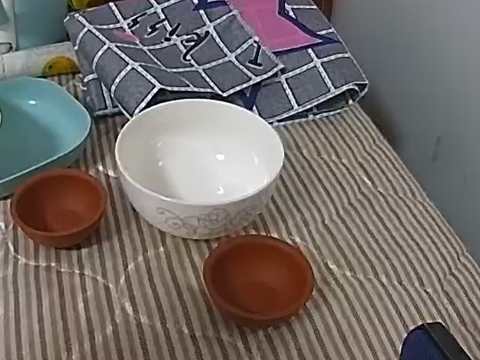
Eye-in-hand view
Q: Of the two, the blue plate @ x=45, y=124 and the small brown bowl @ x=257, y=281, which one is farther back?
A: The blue plate.
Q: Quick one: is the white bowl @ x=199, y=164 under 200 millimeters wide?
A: Yes.
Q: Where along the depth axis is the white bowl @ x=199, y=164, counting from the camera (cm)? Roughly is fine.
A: 44 centimeters.
